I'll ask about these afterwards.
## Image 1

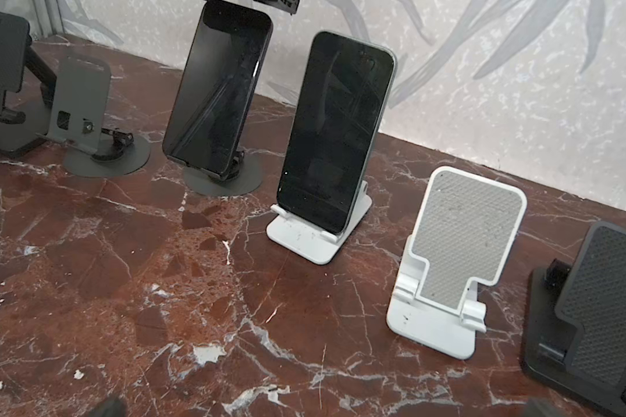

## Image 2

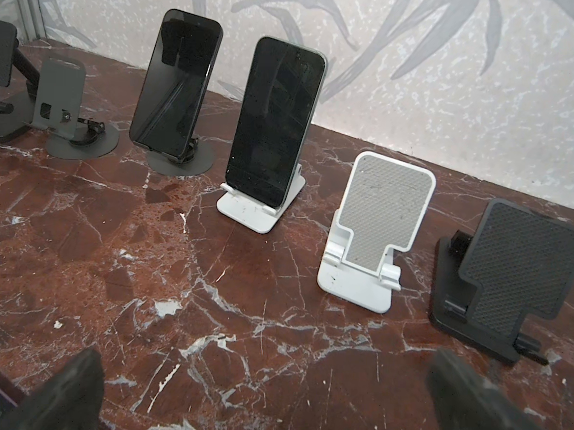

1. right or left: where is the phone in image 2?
left
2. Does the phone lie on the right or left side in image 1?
left
